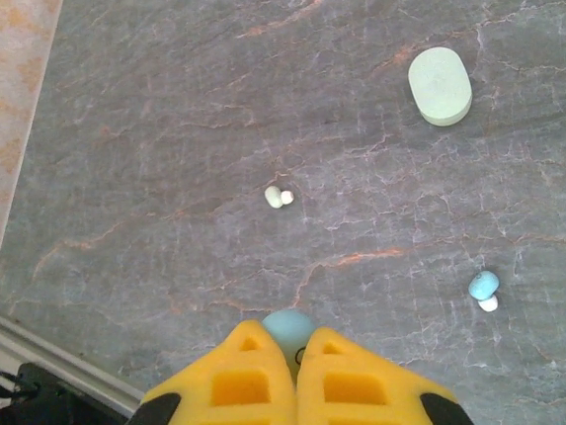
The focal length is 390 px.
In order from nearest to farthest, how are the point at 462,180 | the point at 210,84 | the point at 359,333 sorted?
the point at 462,180 < the point at 359,333 < the point at 210,84

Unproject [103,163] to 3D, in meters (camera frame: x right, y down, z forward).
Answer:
(-0.227, -0.062, 0.495)

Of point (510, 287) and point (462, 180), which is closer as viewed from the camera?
point (510, 287)

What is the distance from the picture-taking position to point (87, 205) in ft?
1.636

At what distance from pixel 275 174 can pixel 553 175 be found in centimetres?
22.6

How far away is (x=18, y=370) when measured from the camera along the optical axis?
0.515 meters

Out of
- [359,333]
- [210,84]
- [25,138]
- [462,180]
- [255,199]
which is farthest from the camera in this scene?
[25,138]

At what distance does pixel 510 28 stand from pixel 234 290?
32.2cm

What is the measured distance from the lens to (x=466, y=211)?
28.4 centimetres

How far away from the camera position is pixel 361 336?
1.018ft

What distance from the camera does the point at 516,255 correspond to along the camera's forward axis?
0.265 meters

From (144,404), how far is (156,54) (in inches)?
19.23

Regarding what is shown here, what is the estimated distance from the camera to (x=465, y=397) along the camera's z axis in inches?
10.59

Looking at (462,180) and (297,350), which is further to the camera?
(462,180)

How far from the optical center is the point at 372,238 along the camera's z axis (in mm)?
316

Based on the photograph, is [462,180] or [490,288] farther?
[462,180]

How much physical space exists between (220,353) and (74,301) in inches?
18.89

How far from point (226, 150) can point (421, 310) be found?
0.793 ft

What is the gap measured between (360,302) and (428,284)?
57 mm

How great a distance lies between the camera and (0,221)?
2.153 feet

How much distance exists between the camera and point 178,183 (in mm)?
428

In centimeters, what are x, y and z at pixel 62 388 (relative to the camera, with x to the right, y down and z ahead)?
(-25.5, 20.5, 45.9)

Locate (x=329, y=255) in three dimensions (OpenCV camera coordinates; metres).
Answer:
(0.040, 0.037, 0.333)
